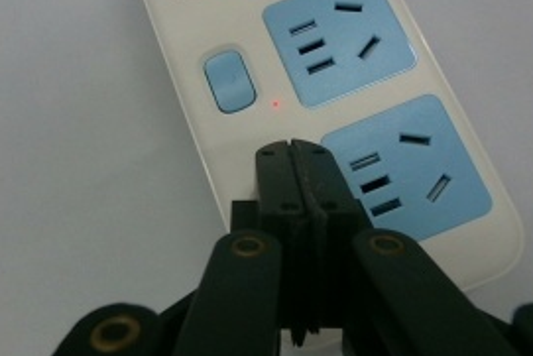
width of the blue switch at 229,77 in scene (m): 0.01
the power strip range from camera (m): 0.12
camera range to the blue switch at 229,77 (m): 0.12
